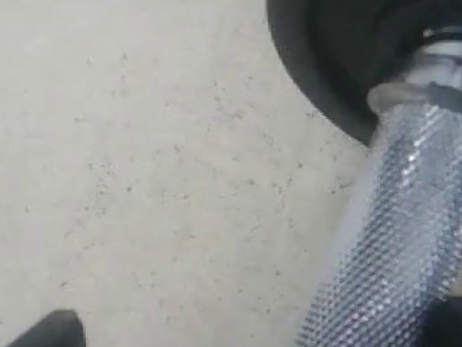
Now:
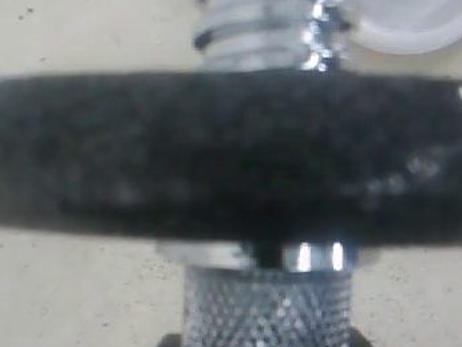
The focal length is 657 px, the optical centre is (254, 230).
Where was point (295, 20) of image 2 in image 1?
out of view
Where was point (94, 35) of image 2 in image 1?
out of view
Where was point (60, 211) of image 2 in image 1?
moved
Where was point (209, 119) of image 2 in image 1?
moved
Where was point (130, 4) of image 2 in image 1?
out of view
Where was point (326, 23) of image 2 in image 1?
out of view
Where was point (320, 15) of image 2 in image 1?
out of view
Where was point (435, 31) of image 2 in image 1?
out of view
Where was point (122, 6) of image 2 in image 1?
out of view
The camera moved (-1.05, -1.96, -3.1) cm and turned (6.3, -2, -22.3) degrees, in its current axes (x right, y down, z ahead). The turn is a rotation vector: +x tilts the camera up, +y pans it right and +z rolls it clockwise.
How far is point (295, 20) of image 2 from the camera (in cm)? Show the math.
In image 1: out of view, so can't triangulate
Depth by eye ≈ 8.8 cm
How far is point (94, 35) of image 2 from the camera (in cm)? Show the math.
In image 1: out of view, so can't triangulate
Depth by eye ≈ 30.7 cm
